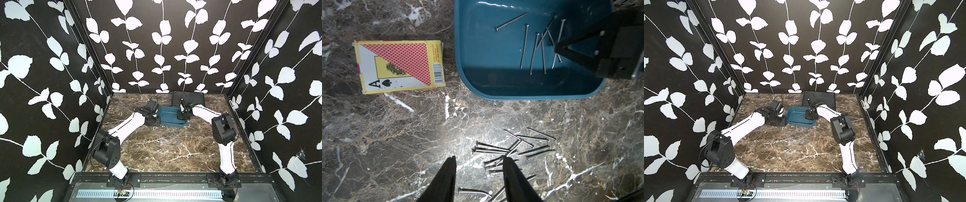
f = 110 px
<question>Tell me whether the jaws would still fall short of the bent nail located at [473, 191] once pushed 2 cm along their axis. Reply YES or NO.</question>
<answer>YES</answer>
<question>how much left or right till im lined up with the playing-card box located at [398, 65]
Use centimeters.</question>
<answer>left: 11.5 cm</answer>
<question>Robot, how far forward along the tool axis is the playing-card box located at [398, 65] from your fingertips (centimeters)?</question>
<answer>10.0 cm</answer>
<question>do i go right to grab the bent nail located at [473, 191]? Reply YES or NO.</question>
<answer>NO</answer>
